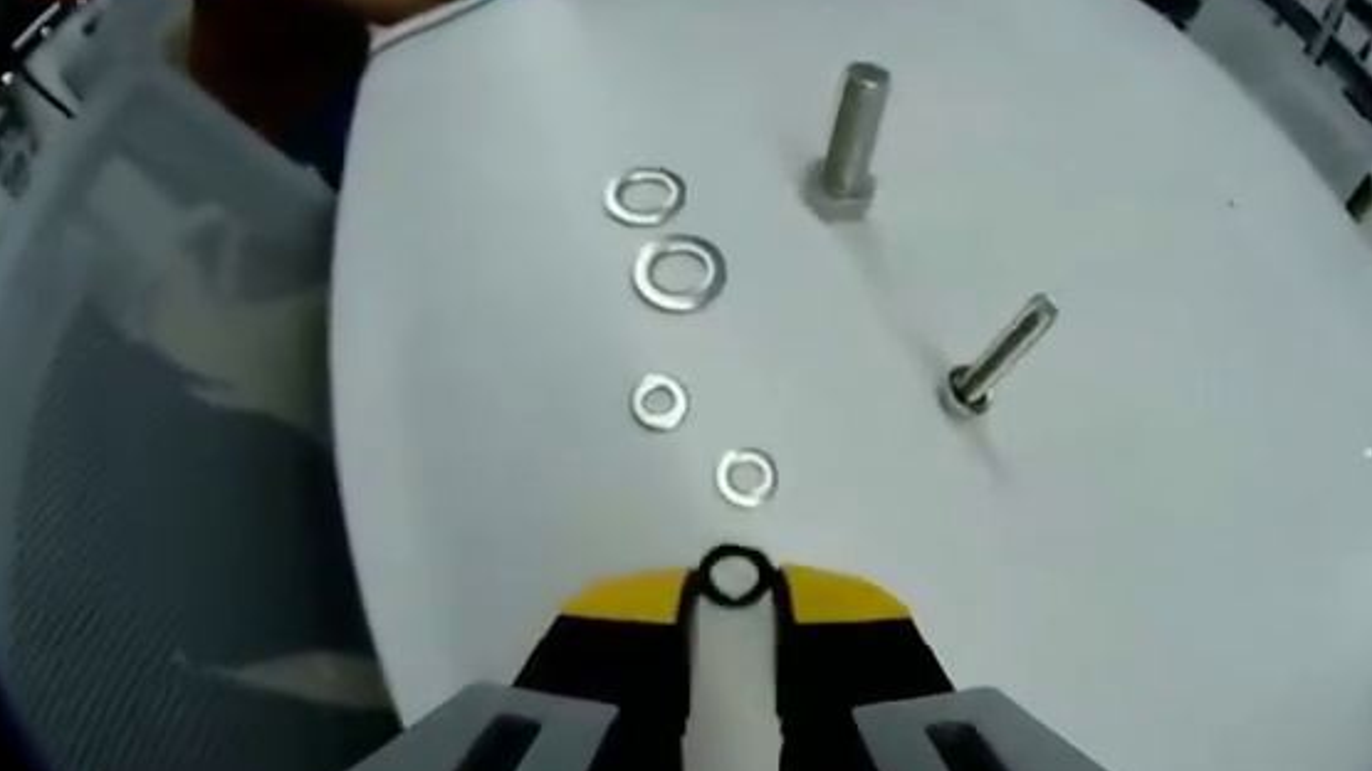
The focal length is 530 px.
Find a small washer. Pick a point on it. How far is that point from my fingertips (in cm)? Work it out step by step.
Where the fingertips would meet: at (733, 580), depth ≈ 12.5 cm
Small washer: at (668, 181), depth ≈ 23.0 cm
Ahead = object depth − fingertip depth = 23.0 − 12.5 = 10.5 cm
Right of the fingertips ≈ -2.6 cm
Down from the fingertips ≈ -13.4 cm
Distance = √(ahead² + right² + down²) = √(10.5² + (-2.6)² + (-13.4)²) = 17.2 cm
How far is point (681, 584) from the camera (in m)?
0.095
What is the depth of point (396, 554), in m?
0.143
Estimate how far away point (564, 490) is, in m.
0.159
